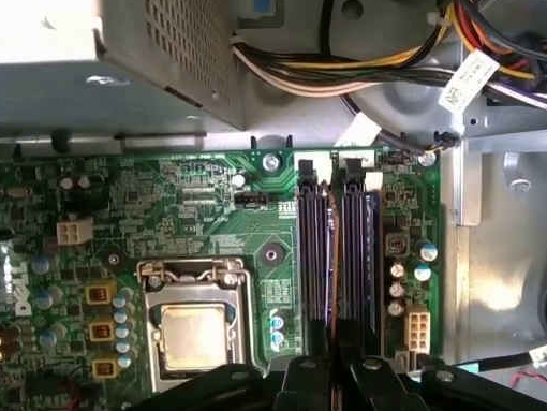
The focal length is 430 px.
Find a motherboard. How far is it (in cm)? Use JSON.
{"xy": [117, 276], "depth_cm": 20.2}
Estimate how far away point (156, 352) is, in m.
0.20
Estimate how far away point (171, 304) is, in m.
0.20
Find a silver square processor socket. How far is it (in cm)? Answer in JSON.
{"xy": [193, 342], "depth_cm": 20.2}
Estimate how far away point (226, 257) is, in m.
0.20
